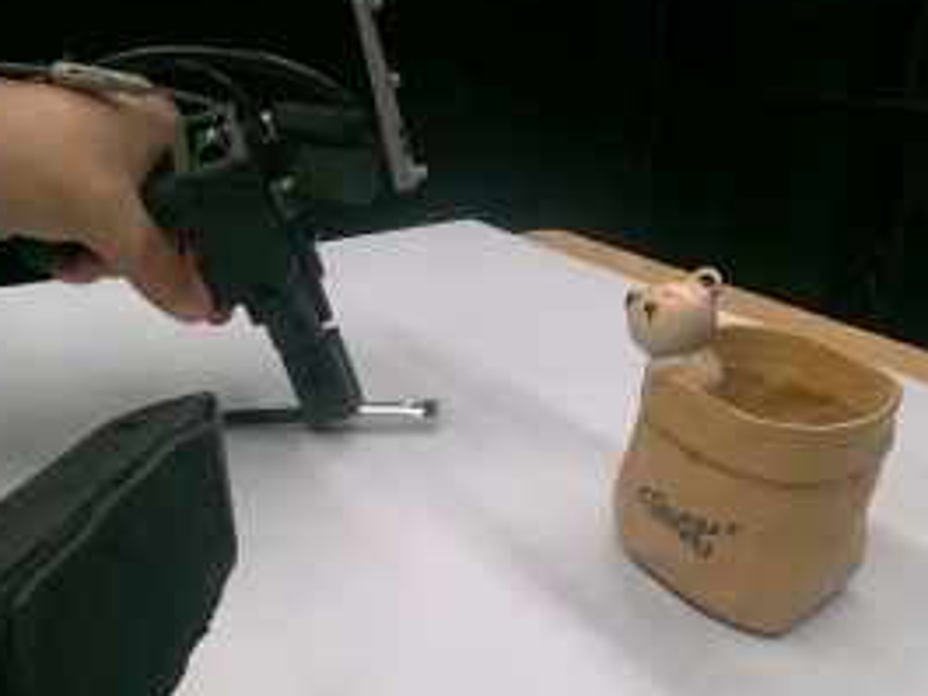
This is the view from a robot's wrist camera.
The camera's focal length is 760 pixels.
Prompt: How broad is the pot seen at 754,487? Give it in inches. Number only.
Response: 3.0

